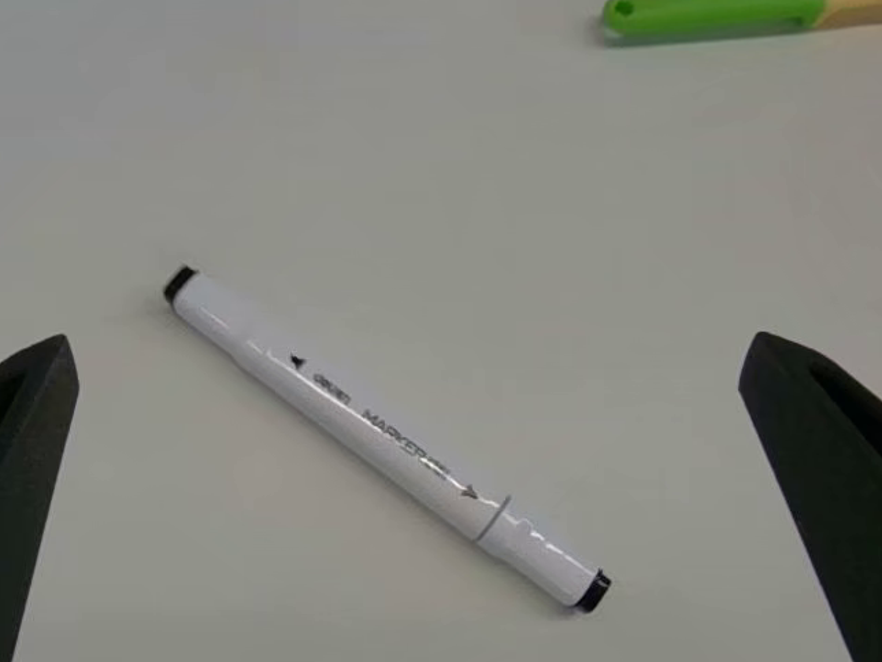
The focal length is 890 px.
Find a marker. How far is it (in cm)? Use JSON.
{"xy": [215, 310], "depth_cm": 25.9}
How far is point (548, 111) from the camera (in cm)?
30.1
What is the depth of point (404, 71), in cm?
30.2
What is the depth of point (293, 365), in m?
0.255
